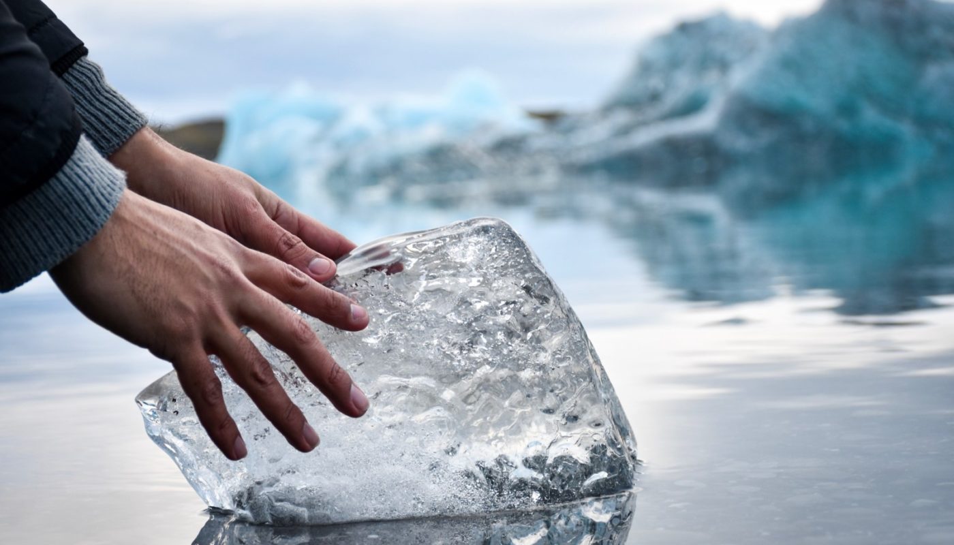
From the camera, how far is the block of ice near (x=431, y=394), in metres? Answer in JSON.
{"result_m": 0.931}
